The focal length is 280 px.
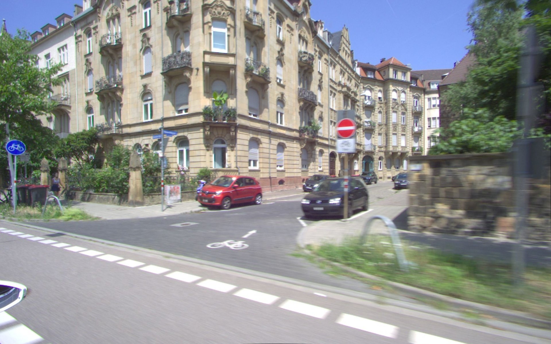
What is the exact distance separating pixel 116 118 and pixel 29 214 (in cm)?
1633

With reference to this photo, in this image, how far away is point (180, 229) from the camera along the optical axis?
27.9ft

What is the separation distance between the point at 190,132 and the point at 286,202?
8667 mm

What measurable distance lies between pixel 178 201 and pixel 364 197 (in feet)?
31.6

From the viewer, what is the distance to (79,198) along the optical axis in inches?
652

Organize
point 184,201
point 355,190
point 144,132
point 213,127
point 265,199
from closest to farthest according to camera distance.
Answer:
point 355,190 < point 184,201 < point 265,199 < point 213,127 < point 144,132

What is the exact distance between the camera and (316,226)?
8725 millimetres

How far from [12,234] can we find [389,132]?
49.1m

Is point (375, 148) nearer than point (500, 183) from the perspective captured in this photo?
No

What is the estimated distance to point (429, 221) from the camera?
22.5 ft

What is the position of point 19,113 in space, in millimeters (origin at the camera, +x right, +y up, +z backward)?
(-12225, 2905, -13409)

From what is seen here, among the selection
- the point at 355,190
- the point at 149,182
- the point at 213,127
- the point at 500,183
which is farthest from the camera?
the point at 213,127

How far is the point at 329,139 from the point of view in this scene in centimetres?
3453

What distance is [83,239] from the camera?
7.24 metres

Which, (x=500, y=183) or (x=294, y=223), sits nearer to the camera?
(x=500, y=183)

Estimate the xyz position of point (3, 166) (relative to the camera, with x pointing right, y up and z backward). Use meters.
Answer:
(-21.51, 0.86, -22.28)

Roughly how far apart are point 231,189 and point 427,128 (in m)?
51.1

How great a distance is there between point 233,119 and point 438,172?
14585 millimetres

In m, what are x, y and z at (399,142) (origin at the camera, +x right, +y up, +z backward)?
(21.44, 5.80, -48.92)

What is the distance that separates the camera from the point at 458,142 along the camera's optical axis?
35.1ft

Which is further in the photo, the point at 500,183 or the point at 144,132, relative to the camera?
the point at 144,132

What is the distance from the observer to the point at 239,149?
19740 millimetres

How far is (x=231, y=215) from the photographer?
11.6m
